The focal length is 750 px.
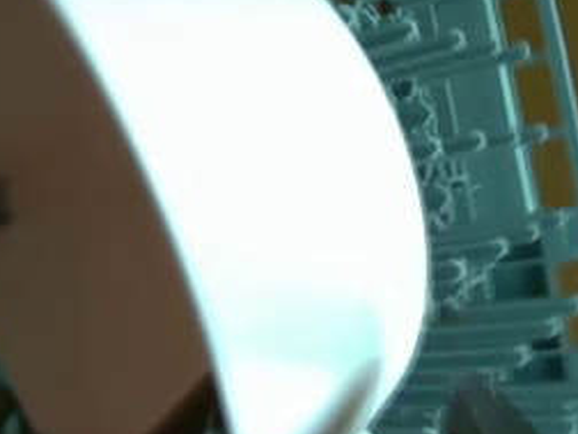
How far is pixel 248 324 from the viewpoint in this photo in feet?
0.30

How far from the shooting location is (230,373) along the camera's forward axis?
0.09 meters

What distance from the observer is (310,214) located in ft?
0.34

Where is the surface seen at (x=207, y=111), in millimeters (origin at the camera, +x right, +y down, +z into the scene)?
(-10, -14, 95)

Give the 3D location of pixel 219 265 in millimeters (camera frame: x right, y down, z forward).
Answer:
(-8, 5, 90)

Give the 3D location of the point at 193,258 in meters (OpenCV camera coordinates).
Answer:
(-0.011, 0.005, 0.087)

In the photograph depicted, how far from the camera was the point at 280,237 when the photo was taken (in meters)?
0.10

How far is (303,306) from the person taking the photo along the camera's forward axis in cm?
9.9

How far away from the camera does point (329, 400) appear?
0.10 metres

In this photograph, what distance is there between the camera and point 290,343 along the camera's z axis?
0.316 feet

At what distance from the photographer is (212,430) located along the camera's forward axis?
8.6 centimetres

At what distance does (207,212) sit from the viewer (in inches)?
3.55
